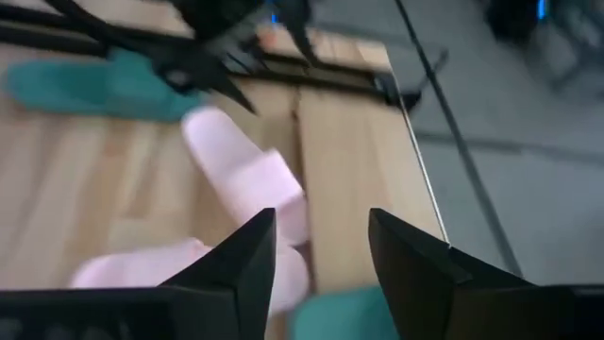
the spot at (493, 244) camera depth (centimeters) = 162.0
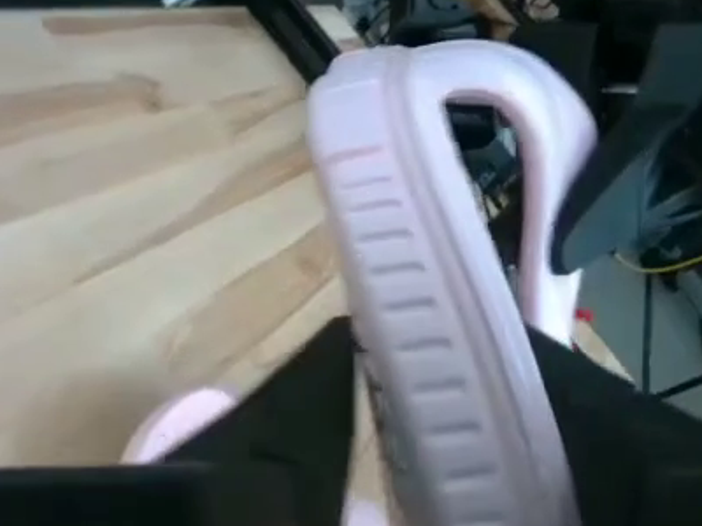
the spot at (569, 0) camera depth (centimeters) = 18.4
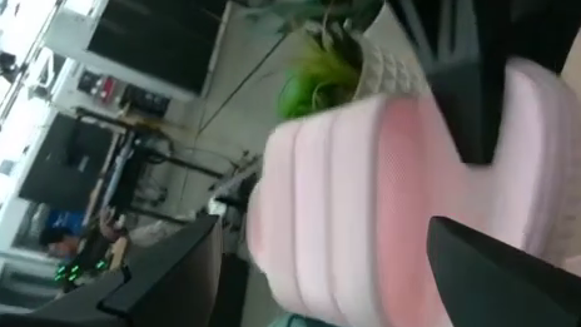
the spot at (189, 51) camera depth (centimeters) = 471.7
